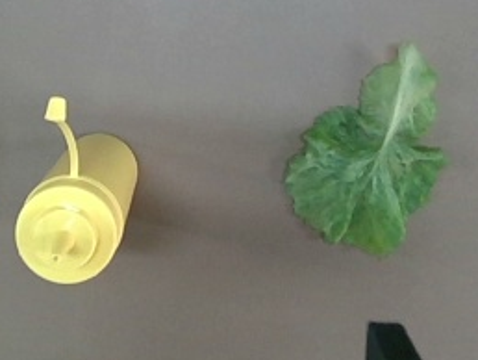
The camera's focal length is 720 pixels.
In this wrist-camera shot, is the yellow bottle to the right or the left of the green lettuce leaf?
left

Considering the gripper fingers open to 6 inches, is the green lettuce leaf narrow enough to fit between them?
yes

